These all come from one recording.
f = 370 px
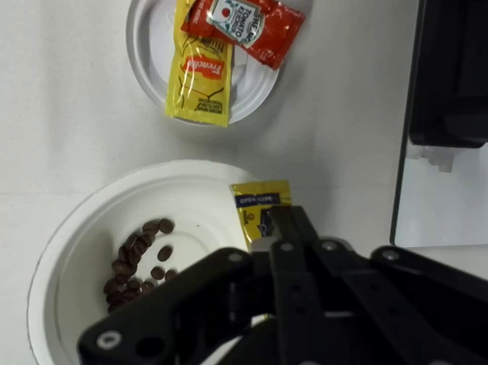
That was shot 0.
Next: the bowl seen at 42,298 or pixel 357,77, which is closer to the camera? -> The bowl seen at 42,298 is the nearer one.
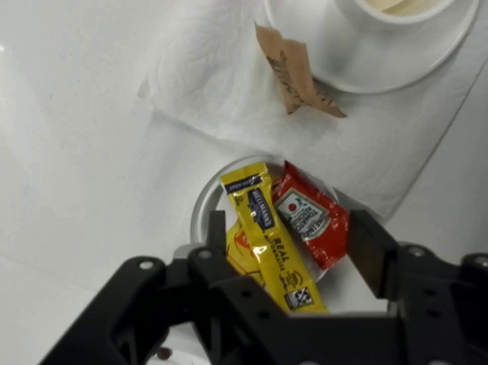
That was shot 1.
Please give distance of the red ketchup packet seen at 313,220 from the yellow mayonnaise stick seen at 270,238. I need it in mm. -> Estimated: 28 mm.
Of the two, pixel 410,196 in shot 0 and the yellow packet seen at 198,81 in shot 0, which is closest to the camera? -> It's the yellow packet seen at 198,81 in shot 0.
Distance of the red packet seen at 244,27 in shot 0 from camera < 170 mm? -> No
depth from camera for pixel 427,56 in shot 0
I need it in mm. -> Roughly 270 mm from the viewpoint.
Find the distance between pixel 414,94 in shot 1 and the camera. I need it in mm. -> That's 228 mm.
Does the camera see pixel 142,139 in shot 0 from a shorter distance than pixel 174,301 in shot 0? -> No
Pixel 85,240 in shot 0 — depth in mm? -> I'd say 200 mm.
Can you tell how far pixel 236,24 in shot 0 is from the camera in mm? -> 210 mm.
